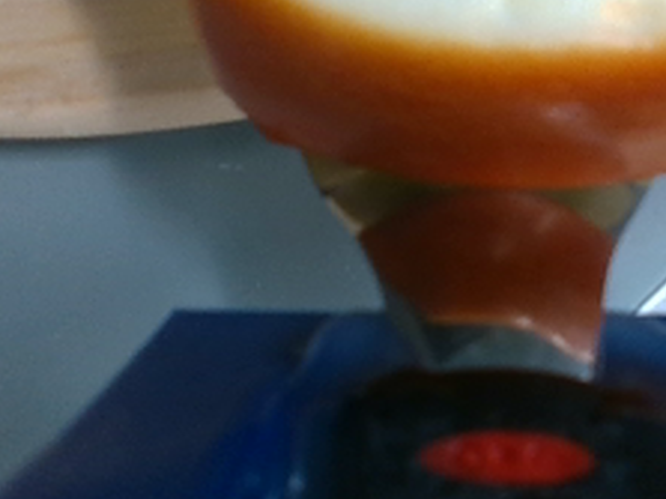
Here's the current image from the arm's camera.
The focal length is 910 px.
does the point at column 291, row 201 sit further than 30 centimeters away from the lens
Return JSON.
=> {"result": false}
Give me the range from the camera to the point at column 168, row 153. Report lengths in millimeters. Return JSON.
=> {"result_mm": 136}
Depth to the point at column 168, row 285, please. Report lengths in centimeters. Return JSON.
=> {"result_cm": 13.2}
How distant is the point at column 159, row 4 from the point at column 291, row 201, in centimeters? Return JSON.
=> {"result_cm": 3.3}
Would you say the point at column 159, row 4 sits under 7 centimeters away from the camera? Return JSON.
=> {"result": false}
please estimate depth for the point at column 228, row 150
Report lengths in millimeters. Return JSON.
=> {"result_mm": 136}
